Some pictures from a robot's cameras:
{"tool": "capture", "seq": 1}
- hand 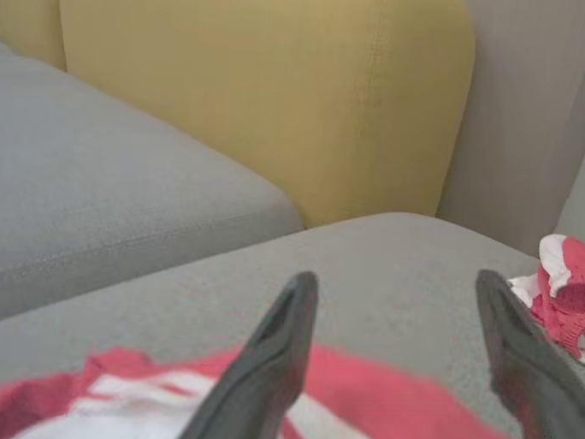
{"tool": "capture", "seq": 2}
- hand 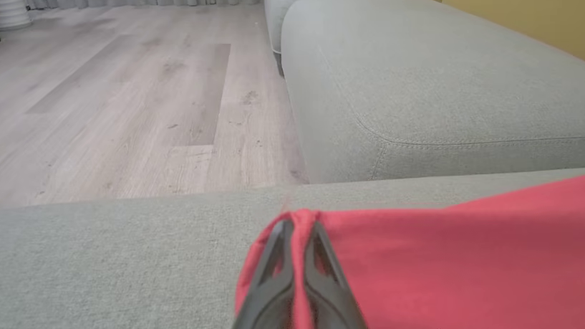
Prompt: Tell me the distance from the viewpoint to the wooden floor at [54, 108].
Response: 1334 millimetres.

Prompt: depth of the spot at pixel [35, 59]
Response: 1844 millimetres.

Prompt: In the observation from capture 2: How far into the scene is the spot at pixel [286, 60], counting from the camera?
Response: 1128 millimetres.

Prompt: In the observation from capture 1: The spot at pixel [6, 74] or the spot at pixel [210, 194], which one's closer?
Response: The spot at pixel [210, 194].

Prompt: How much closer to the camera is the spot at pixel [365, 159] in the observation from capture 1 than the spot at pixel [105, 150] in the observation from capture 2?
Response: 437 millimetres.

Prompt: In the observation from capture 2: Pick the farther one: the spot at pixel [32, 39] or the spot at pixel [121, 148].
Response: The spot at pixel [32, 39].

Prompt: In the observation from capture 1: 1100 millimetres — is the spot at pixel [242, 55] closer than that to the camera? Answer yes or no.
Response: Yes.

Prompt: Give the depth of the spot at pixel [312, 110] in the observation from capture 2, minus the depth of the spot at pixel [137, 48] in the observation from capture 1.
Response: -246 millimetres.

